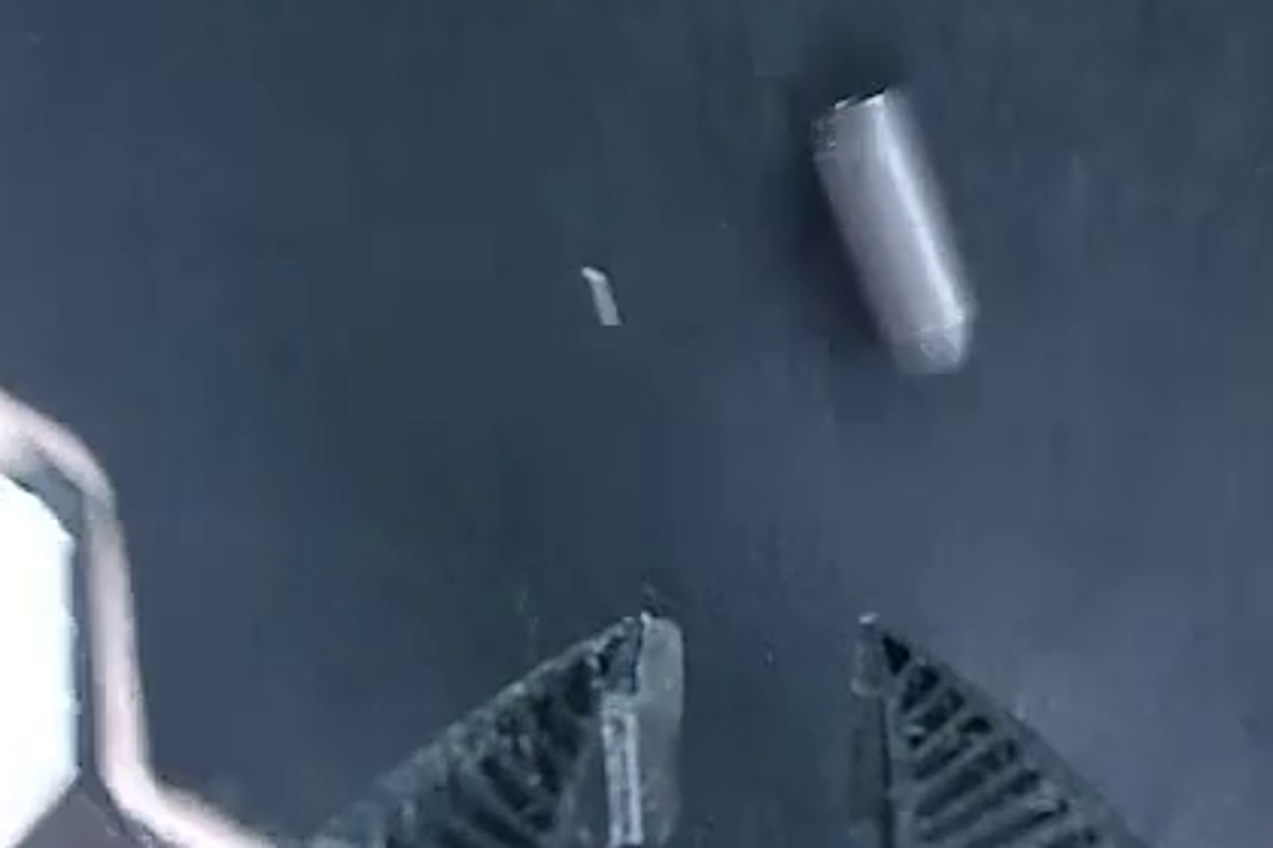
The maximum extent of the sleeve @ (897, 229) is roughly 4.7 cm.
For the sleeve @ (897, 229), the width is 1.7 cm.
The camera sees the sleeve @ (897, 229) at a depth of 21.6 cm.
